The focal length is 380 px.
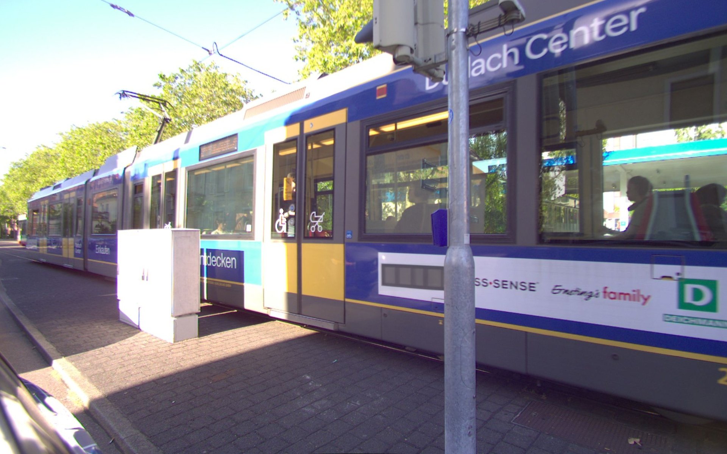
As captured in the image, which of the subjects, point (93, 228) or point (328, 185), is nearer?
point (328, 185)

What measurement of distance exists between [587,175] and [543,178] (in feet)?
0.88

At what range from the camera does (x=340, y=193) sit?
13.6 feet

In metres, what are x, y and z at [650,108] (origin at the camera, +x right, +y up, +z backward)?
(3.24, 1.26, -4.18)

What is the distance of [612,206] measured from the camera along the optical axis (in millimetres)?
2565

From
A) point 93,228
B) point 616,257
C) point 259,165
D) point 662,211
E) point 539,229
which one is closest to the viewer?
point 662,211

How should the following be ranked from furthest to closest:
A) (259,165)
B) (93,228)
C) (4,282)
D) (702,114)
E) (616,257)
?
(4,282)
(93,228)
(259,165)
(702,114)
(616,257)

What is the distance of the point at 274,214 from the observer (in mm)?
4937

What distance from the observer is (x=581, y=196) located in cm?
268

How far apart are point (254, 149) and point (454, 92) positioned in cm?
410

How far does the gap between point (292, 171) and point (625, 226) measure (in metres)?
6.75

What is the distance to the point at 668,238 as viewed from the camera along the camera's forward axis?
233 cm

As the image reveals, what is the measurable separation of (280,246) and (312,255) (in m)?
0.60

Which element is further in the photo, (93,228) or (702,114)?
(93,228)

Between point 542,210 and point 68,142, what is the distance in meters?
63.5

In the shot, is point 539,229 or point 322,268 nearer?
point 539,229

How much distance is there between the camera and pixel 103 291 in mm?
8951

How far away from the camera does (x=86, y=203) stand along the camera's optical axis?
1118cm

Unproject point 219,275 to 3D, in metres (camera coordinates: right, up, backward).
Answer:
(-2.15, -0.75, -5.87)

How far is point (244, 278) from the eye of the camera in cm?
542

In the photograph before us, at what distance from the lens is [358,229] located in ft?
15.1

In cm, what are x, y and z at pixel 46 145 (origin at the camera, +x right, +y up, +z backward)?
(-5373, 1354, -6516)

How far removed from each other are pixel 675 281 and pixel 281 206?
3.97 metres
